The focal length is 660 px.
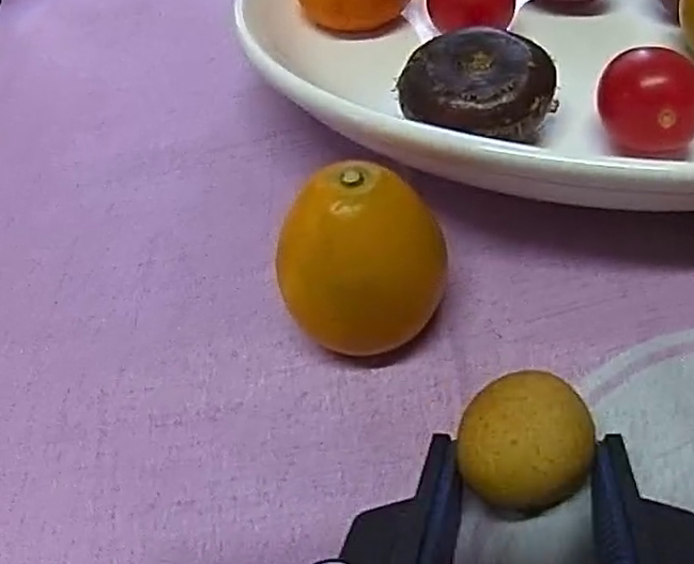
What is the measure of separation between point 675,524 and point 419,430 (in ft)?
0.203

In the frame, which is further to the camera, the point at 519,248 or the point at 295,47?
the point at 295,47

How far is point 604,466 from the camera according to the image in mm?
103

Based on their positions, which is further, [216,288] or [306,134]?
[306,134]

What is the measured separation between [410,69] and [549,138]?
4.3 centimetres

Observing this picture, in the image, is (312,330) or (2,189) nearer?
(312,330)

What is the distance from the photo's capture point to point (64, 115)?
247 millimetres

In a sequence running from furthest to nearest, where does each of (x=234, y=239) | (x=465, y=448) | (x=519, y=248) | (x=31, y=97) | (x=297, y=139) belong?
1. (x=31, y=97)
2. (x=297, y=139)
3. (x=234, y=239)
4. (x=519, y=248)
5. (x=465, y=448)

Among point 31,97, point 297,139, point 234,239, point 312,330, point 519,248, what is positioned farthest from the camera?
point 31,97

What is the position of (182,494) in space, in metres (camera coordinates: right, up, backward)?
(-0.038, -0.045, -0.137)

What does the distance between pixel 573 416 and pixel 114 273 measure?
0.133 meters

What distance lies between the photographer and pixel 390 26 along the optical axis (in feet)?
0.765

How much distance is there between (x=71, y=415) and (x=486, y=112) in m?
0.129

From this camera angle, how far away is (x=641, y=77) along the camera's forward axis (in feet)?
0.485

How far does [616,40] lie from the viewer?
0.209 meters

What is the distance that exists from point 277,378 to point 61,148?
144 millimetres

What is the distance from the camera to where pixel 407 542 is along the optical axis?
90 millimetres

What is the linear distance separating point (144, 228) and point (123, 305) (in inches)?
1.11

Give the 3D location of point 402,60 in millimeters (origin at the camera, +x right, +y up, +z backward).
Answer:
(17, 76, -217)

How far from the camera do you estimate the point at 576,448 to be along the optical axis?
107 millimetres

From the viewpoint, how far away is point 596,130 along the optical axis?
175 mm

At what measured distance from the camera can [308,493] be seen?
0.431ft

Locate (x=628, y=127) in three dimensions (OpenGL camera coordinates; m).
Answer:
(0.069, 0.040, -0.152)
